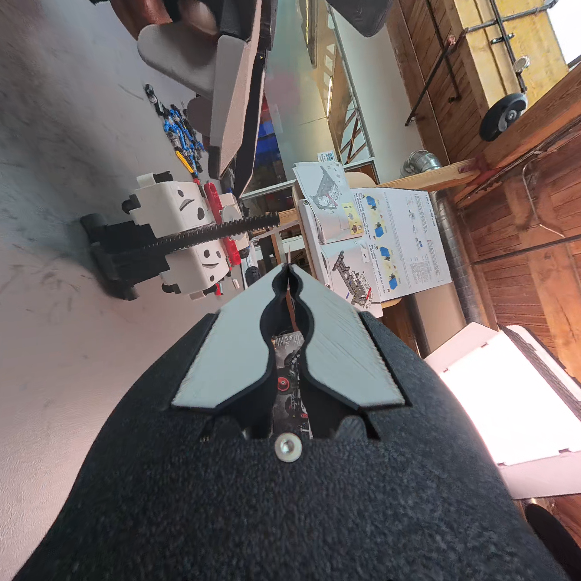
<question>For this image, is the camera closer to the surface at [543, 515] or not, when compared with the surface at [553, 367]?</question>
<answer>no</answer>
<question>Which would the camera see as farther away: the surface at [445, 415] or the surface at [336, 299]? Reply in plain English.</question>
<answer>I'd go with the surface at [336, 299].</answer>
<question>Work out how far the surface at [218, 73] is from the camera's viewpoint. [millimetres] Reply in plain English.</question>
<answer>Roughly 123mm from the viewpoint.</answer>
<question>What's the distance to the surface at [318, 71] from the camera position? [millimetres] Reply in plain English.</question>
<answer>Roughly 4536mm.</answer>
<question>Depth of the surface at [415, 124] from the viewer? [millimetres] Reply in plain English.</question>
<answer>Maybe 3997mm.</answer>
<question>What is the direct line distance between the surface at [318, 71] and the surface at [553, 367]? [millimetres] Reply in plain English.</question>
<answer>Roughly 5885mm in a straight line.</answer>
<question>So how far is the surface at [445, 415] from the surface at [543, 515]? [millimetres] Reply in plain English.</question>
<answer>roughly 2039mm</answer>
